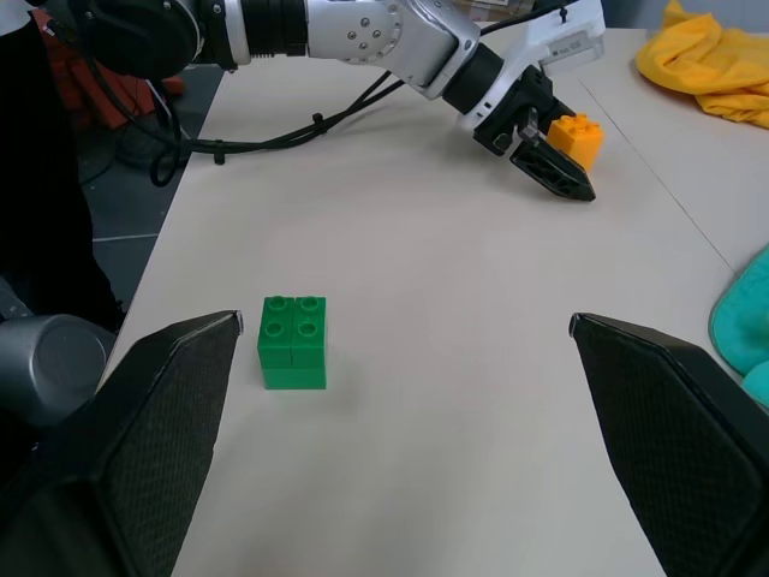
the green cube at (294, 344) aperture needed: 2.9 cm
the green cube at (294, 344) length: 4.5 cm
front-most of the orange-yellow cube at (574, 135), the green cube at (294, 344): The green cube
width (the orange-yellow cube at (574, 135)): 4.2 cm
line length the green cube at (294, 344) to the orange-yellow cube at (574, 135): 27.2 cm
